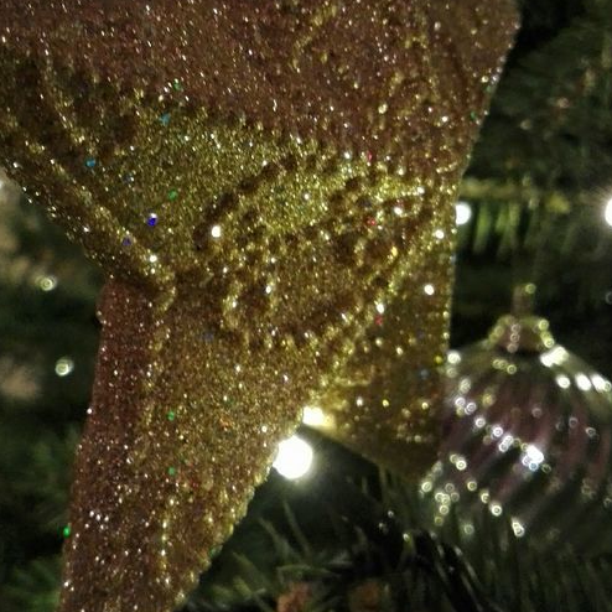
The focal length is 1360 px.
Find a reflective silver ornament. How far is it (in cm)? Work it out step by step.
Pixel: (527, 432)
Opposite edges: (518, 290), (533, 532)
Size in pixels = √((533 - 518)² + (532 - 290)²) = 242 px
Real size ≈ 6.8 cm
Depth = focal length × real size / size in pixels = 1360 × 6.8 / 242 = 38.2 cm
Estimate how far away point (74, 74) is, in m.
0.239
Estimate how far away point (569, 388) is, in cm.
37.9
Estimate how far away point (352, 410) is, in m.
0.314
